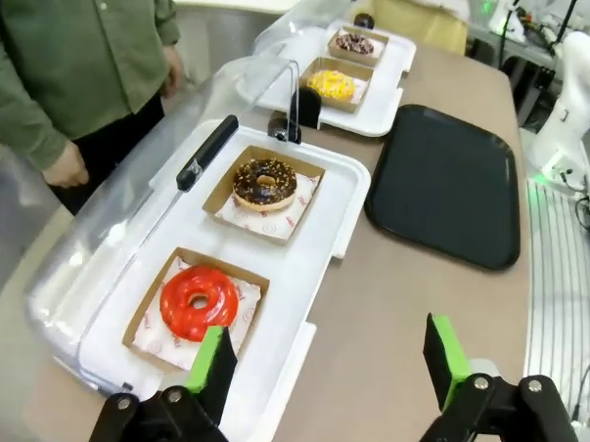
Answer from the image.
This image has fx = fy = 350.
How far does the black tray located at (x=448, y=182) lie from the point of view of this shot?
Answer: Approximately 57.6 centimetres.
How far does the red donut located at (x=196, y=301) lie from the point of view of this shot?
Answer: Approximately 40.0 centimetres.
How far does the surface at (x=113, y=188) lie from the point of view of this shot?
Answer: Approximately 30.6 centimetres.
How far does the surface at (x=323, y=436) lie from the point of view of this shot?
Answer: Approximately 33.8 centimetres.
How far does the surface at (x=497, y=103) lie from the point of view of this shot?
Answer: Approximately 75.7 centimetres.
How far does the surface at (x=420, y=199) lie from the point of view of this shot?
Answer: Approximately 54.6 centimetres.
